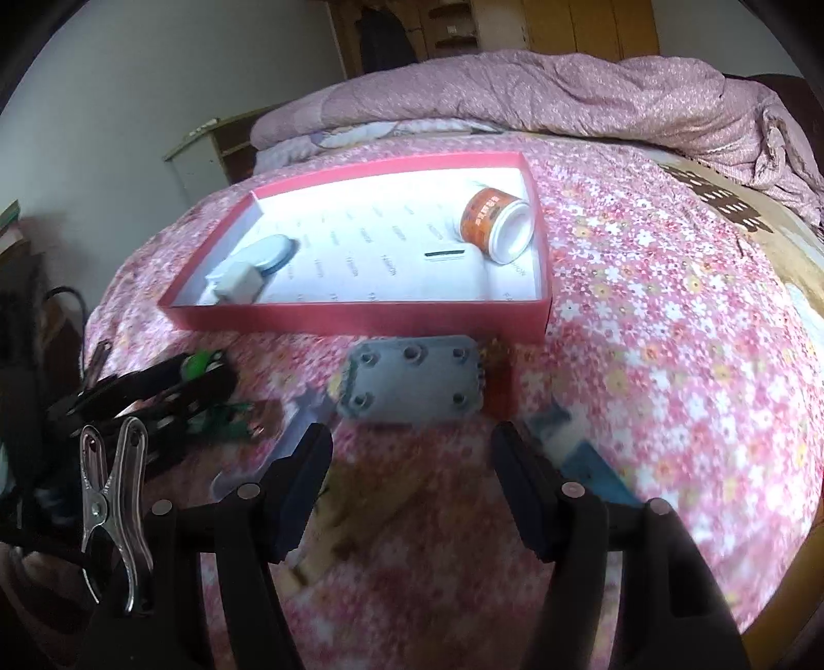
How much does the grey perforated plate measure along its longest side (inches)? Just the number.
3.0
Let me know the depth of the grey perforated plate. Give it in inches. Just the number.
5.8
